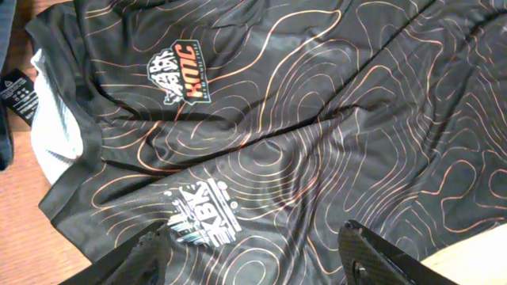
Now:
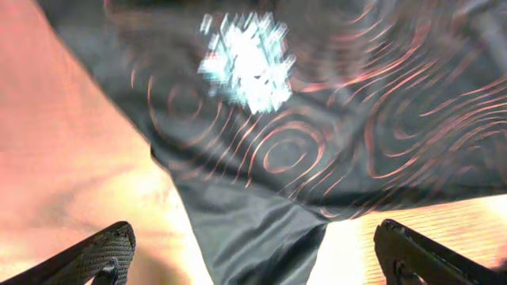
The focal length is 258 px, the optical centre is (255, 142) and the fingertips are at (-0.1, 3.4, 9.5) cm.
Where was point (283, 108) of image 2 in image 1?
[240, 237]
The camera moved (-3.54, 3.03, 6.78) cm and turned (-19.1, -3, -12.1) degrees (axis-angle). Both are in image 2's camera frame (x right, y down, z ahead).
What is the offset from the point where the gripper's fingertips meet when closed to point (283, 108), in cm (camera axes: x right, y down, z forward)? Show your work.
Match in image 1: (240, 237)
Lens distortion: small
Without the rotation = (240, 237) rotated by (19.1, 3, 12.1) degrees = (244, 144)
Disparity in x = 244 - 283 = -39 px
Pixels from centre = 244 - 255 = -11 px
Depth = (focal length · move right - pixels from centre · move ahead) / disparity = (258 · (-3.54) - (-11) · 6.78) / (-39) = (-913.32 - (-74.58)) / (-39) = -838.74 / (-39) = 21.5 cm
Right of the camera = (x - centre x) · depth / focal length = (283 - 255) · 21.5 / 258 = 2.3 cm
Down from the camera = (y - centre y) · depth / focal length = (108 - 142) · 21.5 / 258 = -2.8 cm
Offset = (right, down, depth) - fingertips = (2.3, -2.8, 21.5) - (-0.1, 3.4, 9.5) = (2.4, -6.2, 12.0) cm
Between the fingers? no
